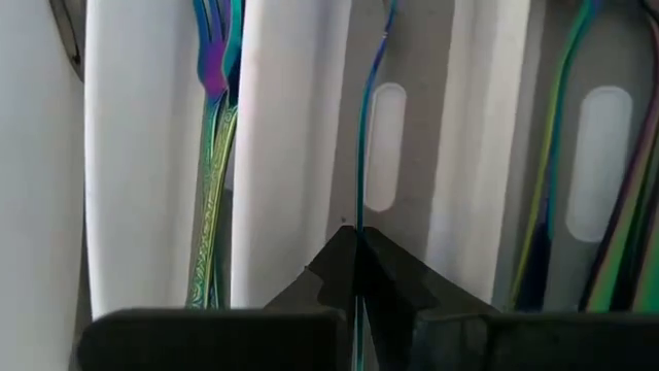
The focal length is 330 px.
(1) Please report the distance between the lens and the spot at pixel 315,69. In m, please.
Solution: 0.107
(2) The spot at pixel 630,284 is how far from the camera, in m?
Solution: 0.092
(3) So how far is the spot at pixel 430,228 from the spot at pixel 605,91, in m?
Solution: 0.062
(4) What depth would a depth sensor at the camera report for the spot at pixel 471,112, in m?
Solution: 0.101
